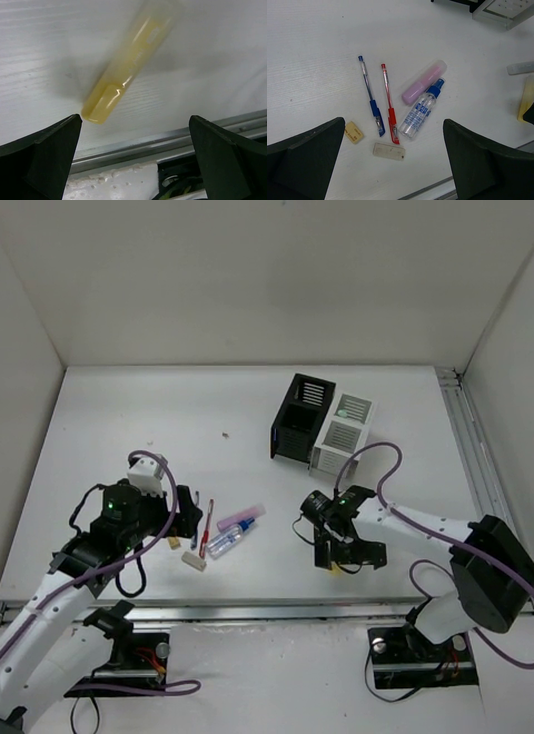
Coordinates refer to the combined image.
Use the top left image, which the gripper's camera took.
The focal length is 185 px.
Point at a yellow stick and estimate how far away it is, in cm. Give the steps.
Position in the image: (133, 57)
Edge pixels: (116, 50), (142, 66)
Apparent size = √((142 - 116)² + (66 - 50)²) = 31 px
True size ≈ 2.5 cm
Depth = focal length · true size / apparent size = 185 · 2.5 / 31 = 14.9 cm
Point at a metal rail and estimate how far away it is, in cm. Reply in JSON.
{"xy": [173, 140], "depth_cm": 22.2}
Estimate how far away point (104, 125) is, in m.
0.179
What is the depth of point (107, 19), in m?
0.122
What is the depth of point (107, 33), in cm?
12.8
